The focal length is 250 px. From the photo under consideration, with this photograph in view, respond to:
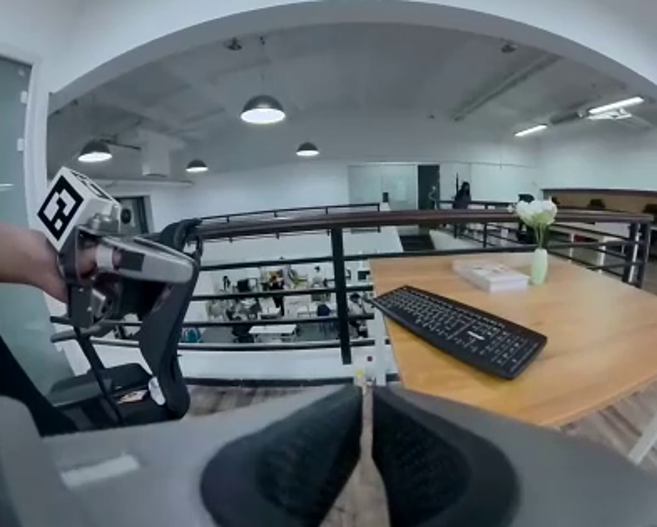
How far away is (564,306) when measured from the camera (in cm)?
53.4

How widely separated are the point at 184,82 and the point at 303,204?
349.9cm

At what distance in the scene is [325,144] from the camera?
18.159 ft

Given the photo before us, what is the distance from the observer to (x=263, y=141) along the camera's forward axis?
218.82 inches

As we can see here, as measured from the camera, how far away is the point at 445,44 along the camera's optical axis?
2.737 m

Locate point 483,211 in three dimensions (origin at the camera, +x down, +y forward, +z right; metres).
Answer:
(-0.295, 1.231, 0.867)

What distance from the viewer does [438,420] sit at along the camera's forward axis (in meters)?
0.066

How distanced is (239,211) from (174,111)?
2669 millimetres

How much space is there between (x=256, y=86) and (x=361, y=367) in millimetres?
4786

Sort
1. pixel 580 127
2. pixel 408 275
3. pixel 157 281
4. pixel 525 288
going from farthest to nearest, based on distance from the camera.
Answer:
pixel 580 127
pixel 408 275
pixel 525 288
pixel 157 281

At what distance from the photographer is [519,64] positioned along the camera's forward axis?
9.091 feet

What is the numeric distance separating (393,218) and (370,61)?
12.381 ft

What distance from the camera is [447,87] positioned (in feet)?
13.332

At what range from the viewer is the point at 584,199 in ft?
13.644

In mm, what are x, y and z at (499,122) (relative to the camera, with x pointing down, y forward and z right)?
(-3613, 4959, 4211)

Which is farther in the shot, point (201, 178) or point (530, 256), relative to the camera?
point (201, 178)

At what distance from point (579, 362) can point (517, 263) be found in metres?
0.802

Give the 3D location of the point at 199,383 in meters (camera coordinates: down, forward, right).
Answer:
(0.794, 1.538, -0.875)

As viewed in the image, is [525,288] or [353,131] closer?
[525,288]

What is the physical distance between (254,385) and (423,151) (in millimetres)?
5878

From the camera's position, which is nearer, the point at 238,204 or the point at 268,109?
the point at 268,109

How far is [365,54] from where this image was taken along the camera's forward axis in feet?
10.580

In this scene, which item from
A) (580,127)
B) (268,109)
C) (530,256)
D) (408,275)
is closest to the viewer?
(408,275)
